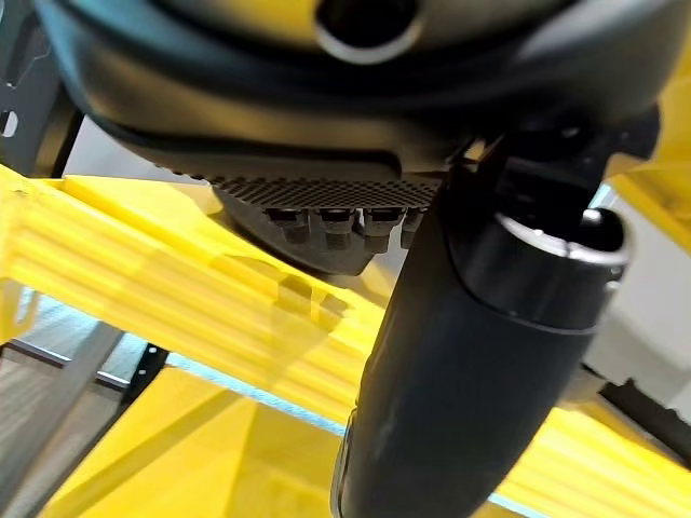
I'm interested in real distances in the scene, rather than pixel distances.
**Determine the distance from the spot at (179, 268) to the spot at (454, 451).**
4.8 inches

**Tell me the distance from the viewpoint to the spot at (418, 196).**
3.3 inches

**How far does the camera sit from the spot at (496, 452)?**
2.8 inches

